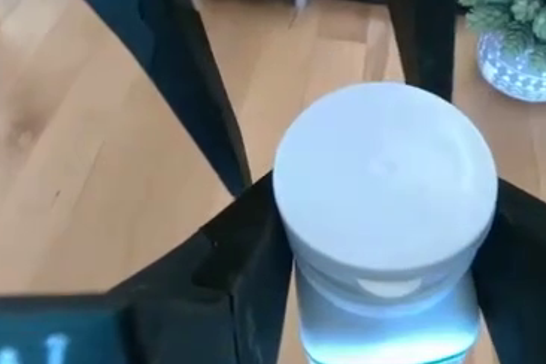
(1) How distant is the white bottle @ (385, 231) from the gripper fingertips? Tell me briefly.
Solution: From the end effector fingertips to the white bottle @ (385, 231) it is 3.2 centimeters.
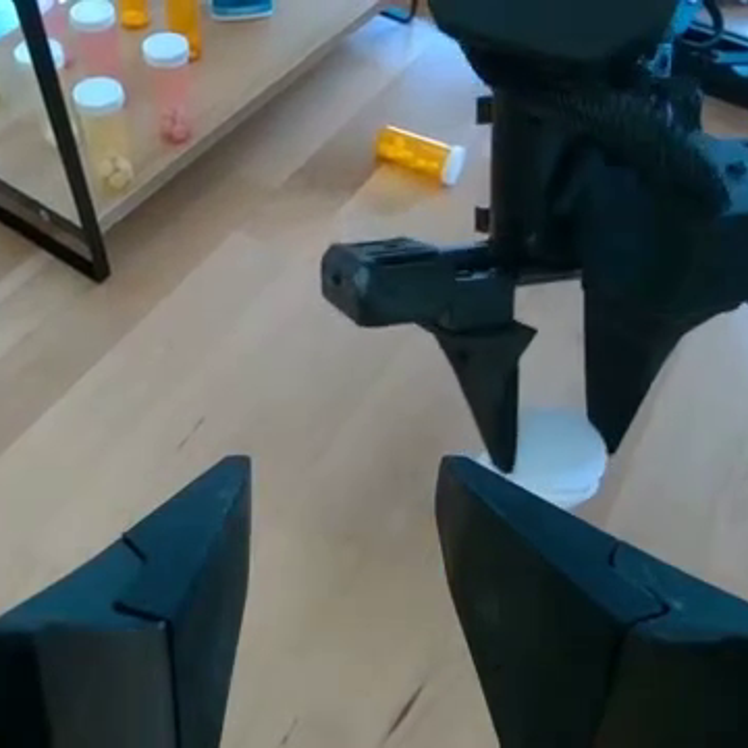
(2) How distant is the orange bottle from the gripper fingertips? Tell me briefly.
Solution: From the end effector fingertips to the orange bottle it is 43.3 centimeters.
